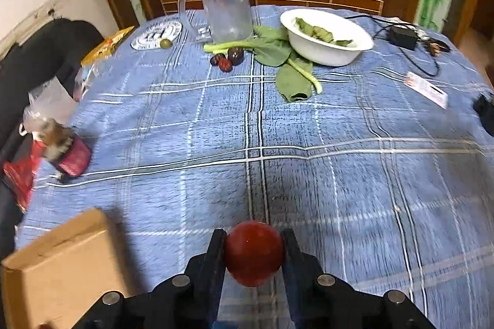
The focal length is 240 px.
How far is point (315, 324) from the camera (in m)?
0.066
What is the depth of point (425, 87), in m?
0.307
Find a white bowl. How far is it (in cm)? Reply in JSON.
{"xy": [331, 55], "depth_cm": 29.4}
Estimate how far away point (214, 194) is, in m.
0.239
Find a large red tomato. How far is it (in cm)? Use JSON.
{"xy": [254, 246], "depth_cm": 10.0}
